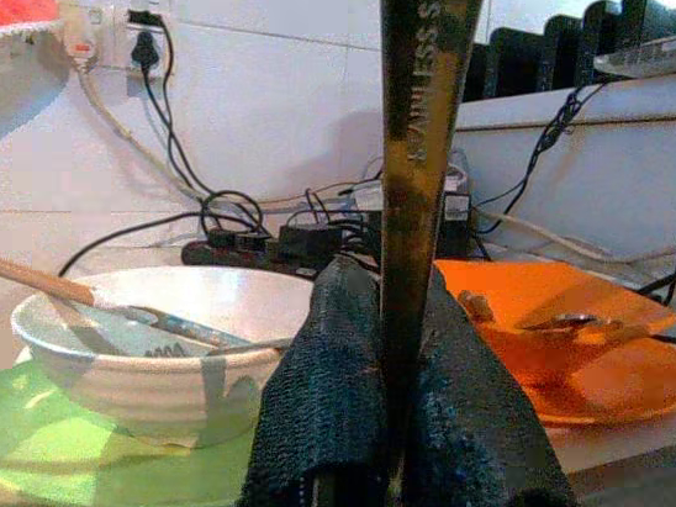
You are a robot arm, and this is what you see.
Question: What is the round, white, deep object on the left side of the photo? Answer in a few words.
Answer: A white bowl

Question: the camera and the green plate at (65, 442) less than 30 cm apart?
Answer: yes

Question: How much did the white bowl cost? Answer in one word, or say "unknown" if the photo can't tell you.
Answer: Unknown

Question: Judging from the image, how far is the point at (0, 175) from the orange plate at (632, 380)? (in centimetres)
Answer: 73.7

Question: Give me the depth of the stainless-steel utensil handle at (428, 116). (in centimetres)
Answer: 5.6

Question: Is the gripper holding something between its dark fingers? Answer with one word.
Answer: Yes

